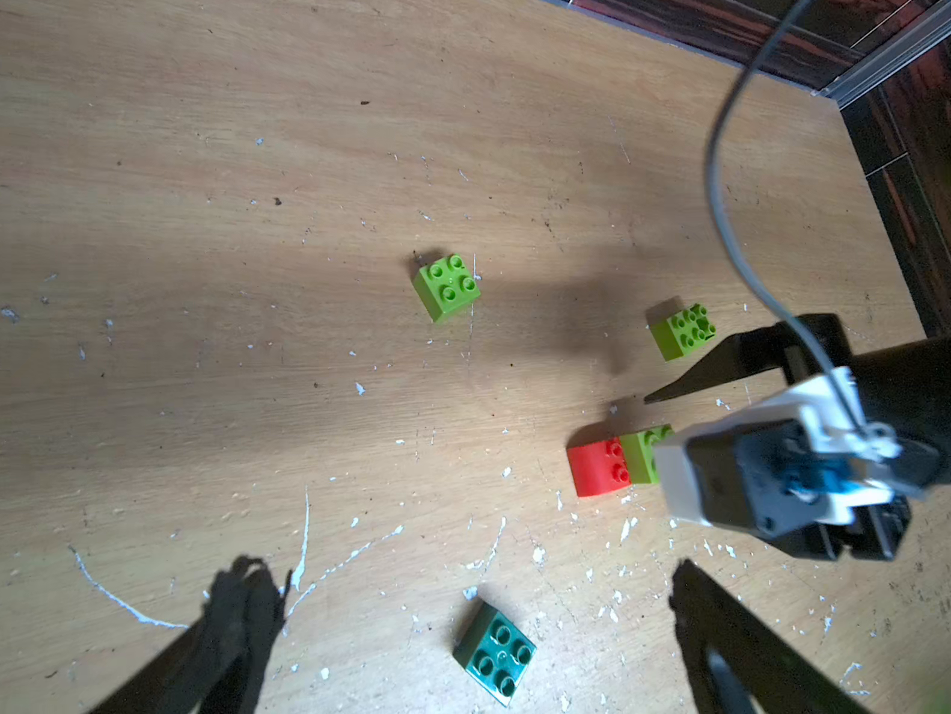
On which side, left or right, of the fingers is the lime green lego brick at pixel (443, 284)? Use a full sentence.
The lime green lego brick at pixel (443, 284) is positioned to the gripper's left.

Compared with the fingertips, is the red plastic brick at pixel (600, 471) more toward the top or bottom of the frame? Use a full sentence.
The red plastic brick at pixel (600, 471) is nearer the top of the frame than the fingertips.

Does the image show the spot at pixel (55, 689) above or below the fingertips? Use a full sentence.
The spot at pixel (55, 689) appears below the fingertips in the image.

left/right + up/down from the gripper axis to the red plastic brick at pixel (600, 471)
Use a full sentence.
To center the red plastic brick at pixel (600, 471) on the tool axis, the gripper moves 9 centimeters to the right and 10 centimeters down.

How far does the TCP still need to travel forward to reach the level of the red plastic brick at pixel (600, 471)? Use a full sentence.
To be level with the red plastic brick at pixel (600, 471), the gripper must still advance 15 centimeters.

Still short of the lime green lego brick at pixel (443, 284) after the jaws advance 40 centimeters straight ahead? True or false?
false

